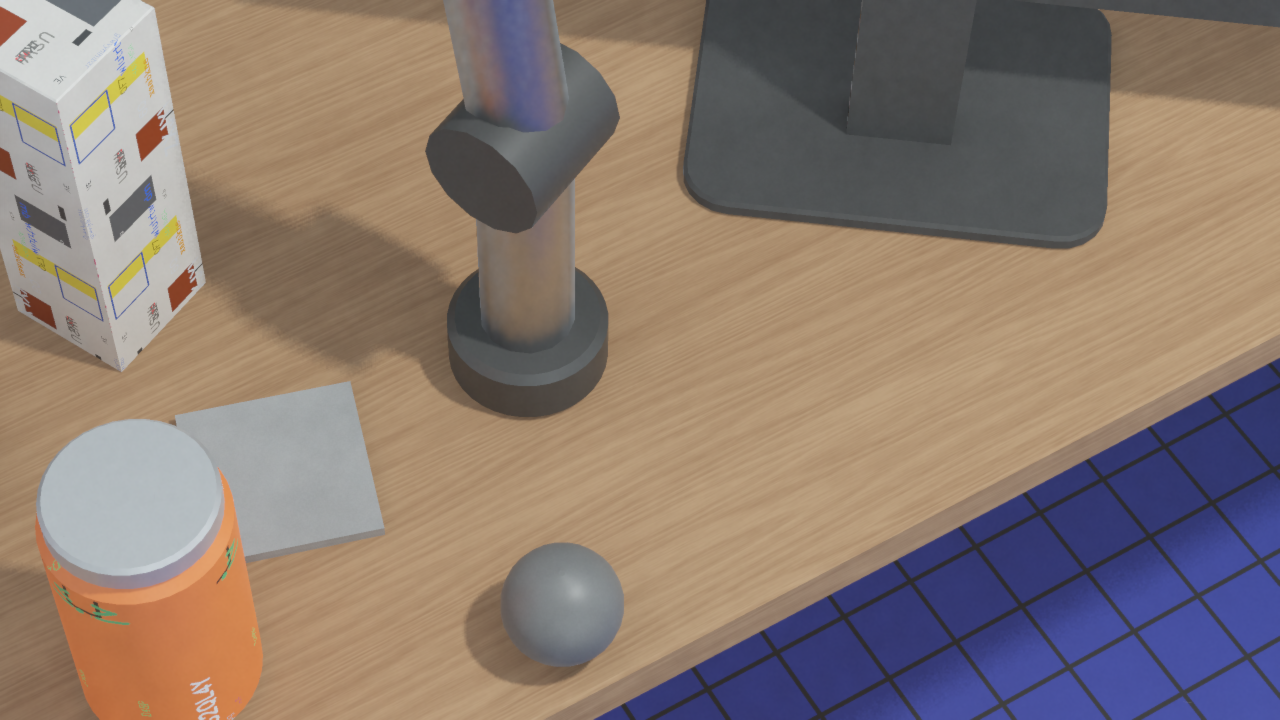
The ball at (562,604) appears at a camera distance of 122 centimeters.
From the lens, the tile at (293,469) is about 131 centimeters away.
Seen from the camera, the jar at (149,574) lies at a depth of 112 centimeters.
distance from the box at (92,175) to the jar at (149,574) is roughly 21 centimeters
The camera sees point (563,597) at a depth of 122 centimeters.
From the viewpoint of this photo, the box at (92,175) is 124 centimeters away.
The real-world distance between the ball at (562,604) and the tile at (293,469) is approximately 17 centimeters.
